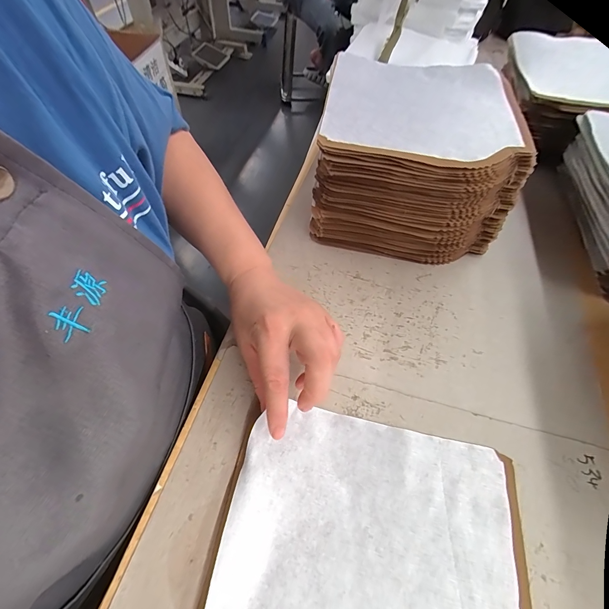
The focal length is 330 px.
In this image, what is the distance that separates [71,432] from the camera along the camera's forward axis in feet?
0.535

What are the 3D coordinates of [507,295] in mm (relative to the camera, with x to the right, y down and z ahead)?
(234, -10, 375)

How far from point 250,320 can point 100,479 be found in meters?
0.140

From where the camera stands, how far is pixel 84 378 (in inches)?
6.55

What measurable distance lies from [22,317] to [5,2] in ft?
0.461

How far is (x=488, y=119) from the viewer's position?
369mm

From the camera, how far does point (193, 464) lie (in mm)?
260

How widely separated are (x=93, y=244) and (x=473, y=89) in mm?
466

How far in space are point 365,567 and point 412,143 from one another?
35.9 cm

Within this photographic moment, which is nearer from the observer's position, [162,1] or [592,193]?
[592,193]

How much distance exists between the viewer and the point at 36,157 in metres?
0.151

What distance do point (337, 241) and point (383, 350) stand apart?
146mm

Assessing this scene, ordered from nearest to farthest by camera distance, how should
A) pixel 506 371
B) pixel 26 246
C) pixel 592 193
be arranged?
1. pixel 26 246
2. pixel 506 371
3. pixel 592 193

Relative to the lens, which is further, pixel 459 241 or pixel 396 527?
pixel 459 241

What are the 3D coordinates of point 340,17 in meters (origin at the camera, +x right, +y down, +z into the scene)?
(0.172, -1.367, 1.549)

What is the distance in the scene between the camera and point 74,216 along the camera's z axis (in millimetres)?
172

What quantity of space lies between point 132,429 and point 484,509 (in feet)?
0.867

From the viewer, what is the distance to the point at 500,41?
2.772ft

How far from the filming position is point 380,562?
0.233 m

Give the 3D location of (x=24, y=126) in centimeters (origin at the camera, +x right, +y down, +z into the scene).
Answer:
(-13.2, -8.4, 15.4)

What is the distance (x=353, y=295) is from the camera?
0.364 meters

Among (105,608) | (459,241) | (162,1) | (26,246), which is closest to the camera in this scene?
(26,246)
